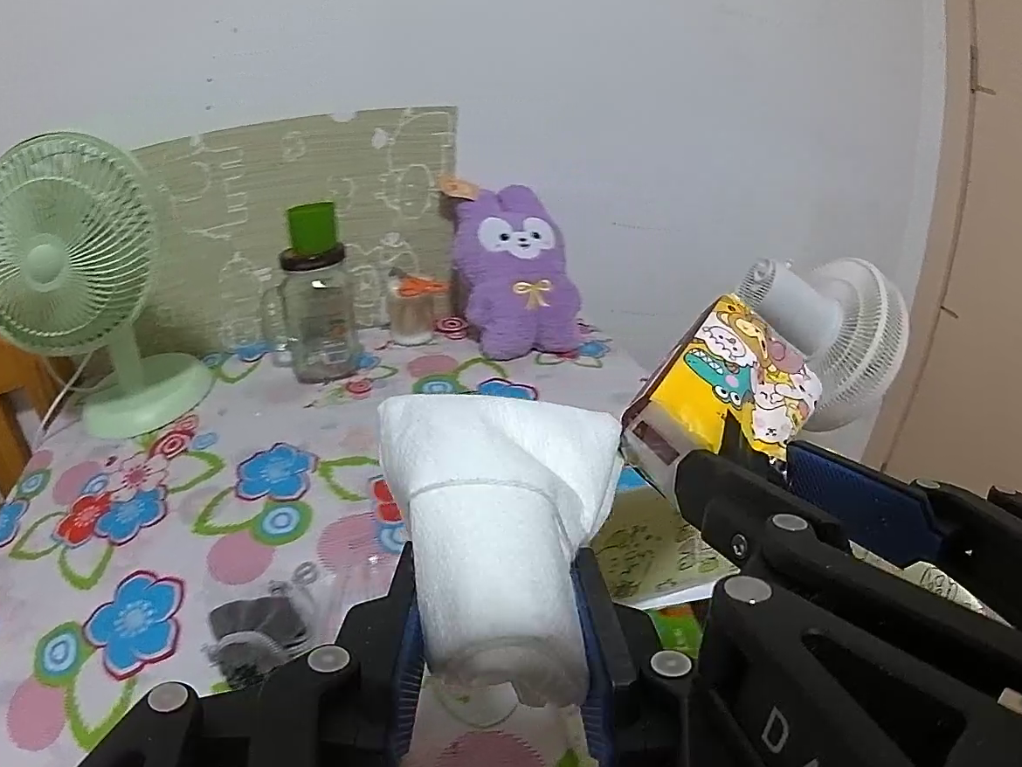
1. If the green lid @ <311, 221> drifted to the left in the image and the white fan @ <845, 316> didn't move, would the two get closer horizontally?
no
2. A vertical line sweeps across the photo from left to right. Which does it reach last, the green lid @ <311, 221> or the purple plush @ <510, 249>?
the purple plush
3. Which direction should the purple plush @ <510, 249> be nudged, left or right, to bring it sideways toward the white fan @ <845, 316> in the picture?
right
